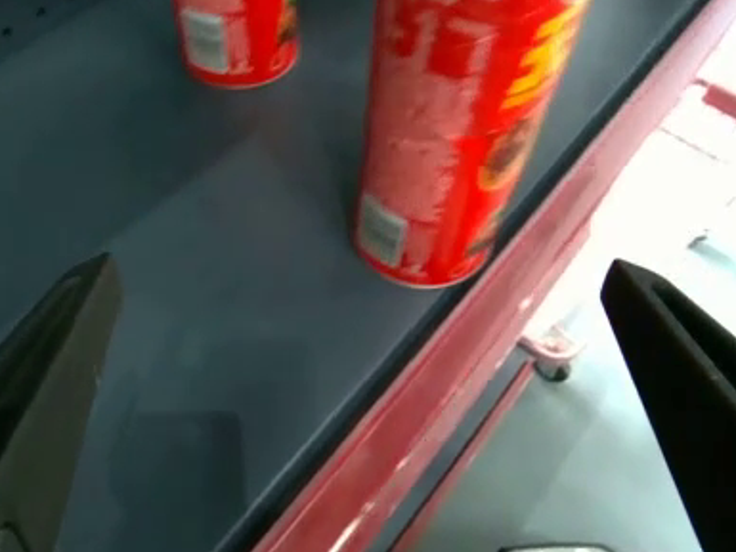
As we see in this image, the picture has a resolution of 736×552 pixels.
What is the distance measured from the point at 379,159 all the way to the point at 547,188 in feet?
0.412

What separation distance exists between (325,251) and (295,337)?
0.050 meters

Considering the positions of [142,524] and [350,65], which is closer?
[142,524]

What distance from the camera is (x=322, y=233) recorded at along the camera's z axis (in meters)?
0.310

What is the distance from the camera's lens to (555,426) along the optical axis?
4.180 ft

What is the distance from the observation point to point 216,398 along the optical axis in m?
0.257

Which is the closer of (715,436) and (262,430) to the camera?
(715,436)

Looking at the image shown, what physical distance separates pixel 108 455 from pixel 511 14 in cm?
21.3

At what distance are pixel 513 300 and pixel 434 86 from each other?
14.6 cm

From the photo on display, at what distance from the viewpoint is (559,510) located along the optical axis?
118.9cm

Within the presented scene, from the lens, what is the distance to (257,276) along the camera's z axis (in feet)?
0.963

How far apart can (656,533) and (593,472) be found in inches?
5.94

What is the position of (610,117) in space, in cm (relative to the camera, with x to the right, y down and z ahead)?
(13.8, -9.0, 37.2)

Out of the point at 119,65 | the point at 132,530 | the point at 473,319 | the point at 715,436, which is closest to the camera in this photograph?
the point at 715,436

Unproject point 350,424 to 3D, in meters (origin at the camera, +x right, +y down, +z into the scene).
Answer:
(-0.007, 0.062, 0.258)

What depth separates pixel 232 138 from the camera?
0.344m

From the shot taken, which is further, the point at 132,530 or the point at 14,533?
the point at 132,530

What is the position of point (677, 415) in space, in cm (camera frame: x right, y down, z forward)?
(5.1, 2.3, 10.6)

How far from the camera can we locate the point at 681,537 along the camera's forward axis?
1198mm

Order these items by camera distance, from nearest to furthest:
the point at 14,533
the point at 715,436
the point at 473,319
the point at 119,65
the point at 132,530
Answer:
the point at 14,533
the point at 715,436
the point at 132,530
the point at 473,319
the point at 119,65

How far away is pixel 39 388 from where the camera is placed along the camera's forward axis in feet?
0.280

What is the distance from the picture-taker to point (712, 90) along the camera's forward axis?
2.410 feet

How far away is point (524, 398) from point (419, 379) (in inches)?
42.50
